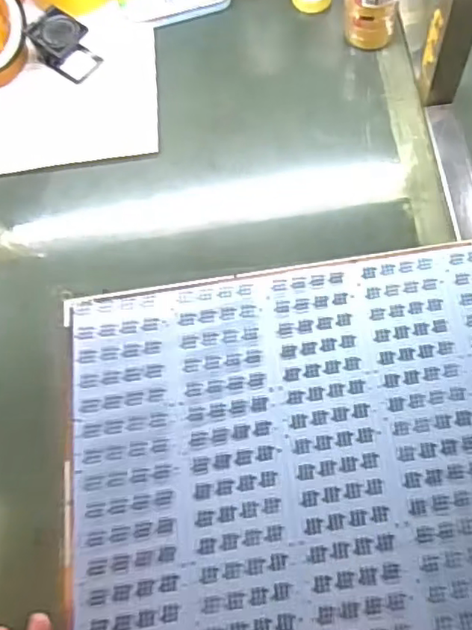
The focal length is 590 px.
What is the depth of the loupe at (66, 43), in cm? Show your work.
Edge pixels: (40, 15), (89, 77)
Actual size ≈ 7.4 cm
Apparent size = √((89 − 40)² + (77 − 15)²) = 79 px
Distance = focal length × actual size / apparent size = 590 × 7.4 / 79 = 55.3 cm
